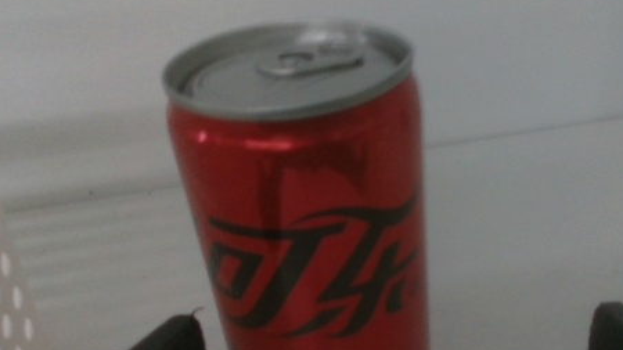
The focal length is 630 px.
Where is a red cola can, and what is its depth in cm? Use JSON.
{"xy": [299, 237], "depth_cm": 12.8}
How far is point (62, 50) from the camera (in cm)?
34.2
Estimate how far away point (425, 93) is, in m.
0.40
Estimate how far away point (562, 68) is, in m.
0.41
